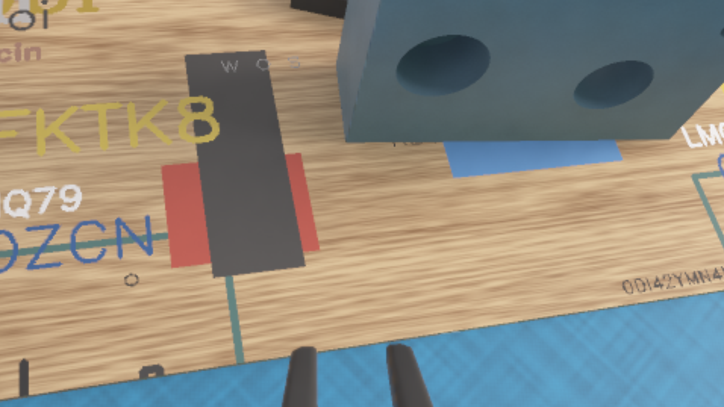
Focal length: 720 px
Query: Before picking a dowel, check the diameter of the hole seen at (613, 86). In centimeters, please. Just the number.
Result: 3.1
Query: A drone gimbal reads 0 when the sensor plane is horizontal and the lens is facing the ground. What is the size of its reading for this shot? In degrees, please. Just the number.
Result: 30
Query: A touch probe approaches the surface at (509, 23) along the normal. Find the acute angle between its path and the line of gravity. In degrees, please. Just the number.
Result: 90
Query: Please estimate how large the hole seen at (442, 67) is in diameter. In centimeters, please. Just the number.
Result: 3.4
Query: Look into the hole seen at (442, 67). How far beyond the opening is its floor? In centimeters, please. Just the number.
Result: 2.5
